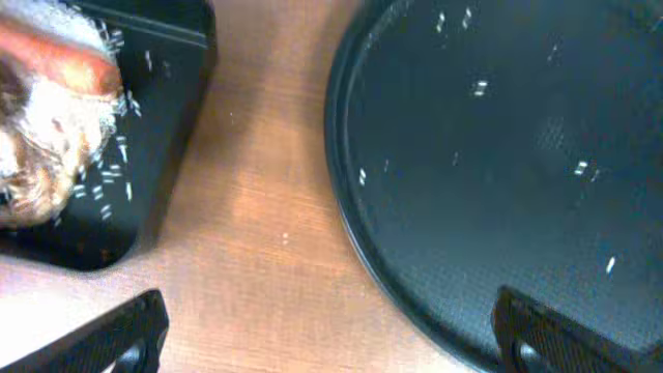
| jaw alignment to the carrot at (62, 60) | 164 millimetres left, 52 millimetres up |
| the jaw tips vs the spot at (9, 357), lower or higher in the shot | higher |
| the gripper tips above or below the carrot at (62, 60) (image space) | below |
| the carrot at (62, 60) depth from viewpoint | 203 millimetres |
